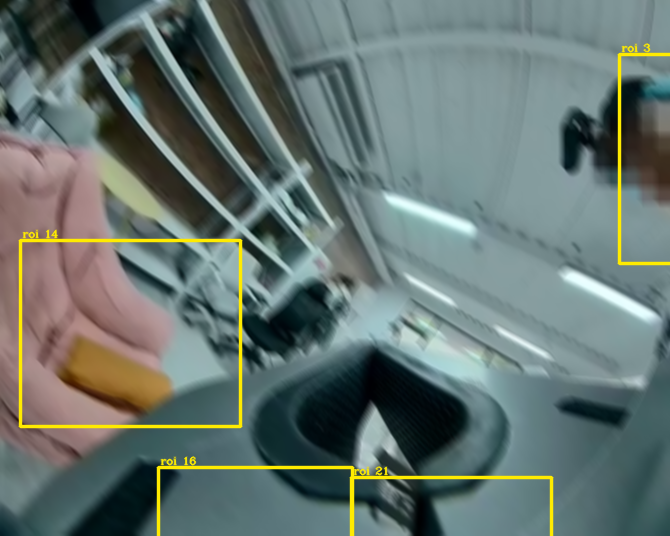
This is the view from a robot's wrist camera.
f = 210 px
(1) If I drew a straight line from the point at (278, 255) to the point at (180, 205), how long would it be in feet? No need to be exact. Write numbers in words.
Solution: five feet
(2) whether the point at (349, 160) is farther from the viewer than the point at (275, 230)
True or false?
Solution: false
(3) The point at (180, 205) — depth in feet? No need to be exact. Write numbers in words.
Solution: seven feet
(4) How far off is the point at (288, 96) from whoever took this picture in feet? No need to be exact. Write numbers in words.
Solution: seven feet
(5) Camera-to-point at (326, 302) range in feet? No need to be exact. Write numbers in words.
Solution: eight feet
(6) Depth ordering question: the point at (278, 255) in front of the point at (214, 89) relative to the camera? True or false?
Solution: false
